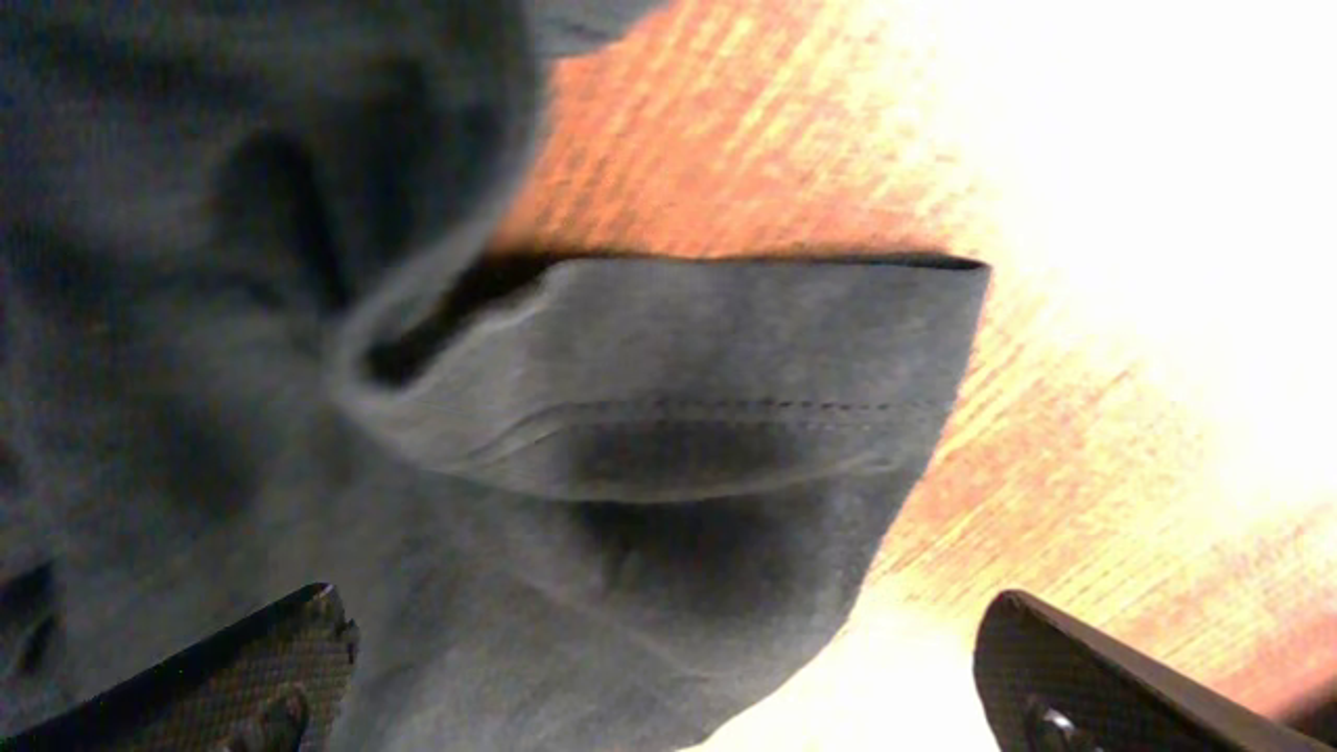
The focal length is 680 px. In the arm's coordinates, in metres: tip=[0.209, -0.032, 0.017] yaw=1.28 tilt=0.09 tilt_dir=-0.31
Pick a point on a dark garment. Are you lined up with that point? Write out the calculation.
Dark garment: pixel (588, 471)
Going straight down, the gripper lands at: (662, 533)
Error right in the picture ≈ -0.012 m
Error up in the picture ≈ 0.014 m
Picture right, in the arm's axes = (cos(yaw), sin(yaw)) = (cos(1.28), sin(1.28)) = (0.287, 0.958)
Picture up, in the arm's axes = (-sin(yaw), cos(yaw)) = (-0.958, 0.287)
Move = error right × picture right + error up × picture up = -0.012 × (0.287, 0.958) + 0.014 × (-0.958, 0.287) = (-0.017, -0.007) m
Target = tip + move = (0.209, -0.032) + (-0.017, -0.007) = (0.192, -0.039) m
Length of the move = √((-0.017)² + (-0.007)²) = 0.018 m
Lined up (within 0.02 m)? 0.018 < 0.02, so yes
